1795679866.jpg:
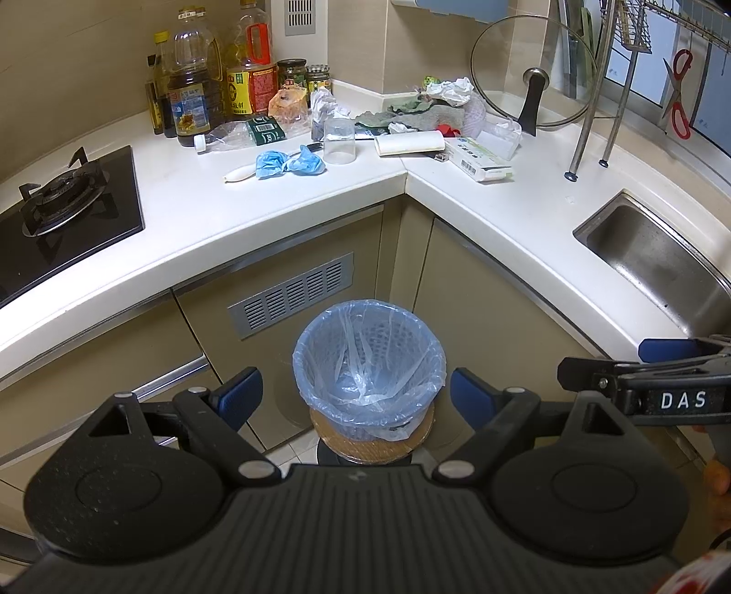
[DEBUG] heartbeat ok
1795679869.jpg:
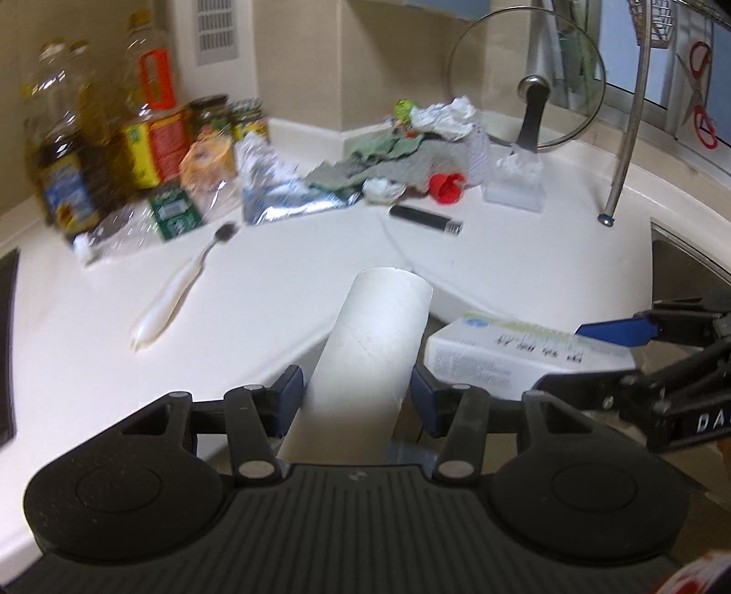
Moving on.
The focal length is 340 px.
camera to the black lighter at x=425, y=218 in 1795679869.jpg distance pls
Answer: Maybe 36.6 cm.
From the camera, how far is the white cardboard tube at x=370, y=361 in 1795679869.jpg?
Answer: 14.3 cm or so.
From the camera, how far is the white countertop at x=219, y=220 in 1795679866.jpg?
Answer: Depth: 40.1 cm.
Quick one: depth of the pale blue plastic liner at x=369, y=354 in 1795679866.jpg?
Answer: 69.8 cm or so.
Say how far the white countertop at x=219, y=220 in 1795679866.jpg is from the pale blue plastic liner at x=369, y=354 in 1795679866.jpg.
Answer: My estimate is 42.2 cm.
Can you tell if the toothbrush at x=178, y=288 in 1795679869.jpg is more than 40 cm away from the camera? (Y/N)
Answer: N.
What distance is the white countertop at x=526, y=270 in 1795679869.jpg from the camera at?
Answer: Somewhere near 30.9 cm.
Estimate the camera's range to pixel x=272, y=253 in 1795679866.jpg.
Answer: I'd estimate 46.5 cm.
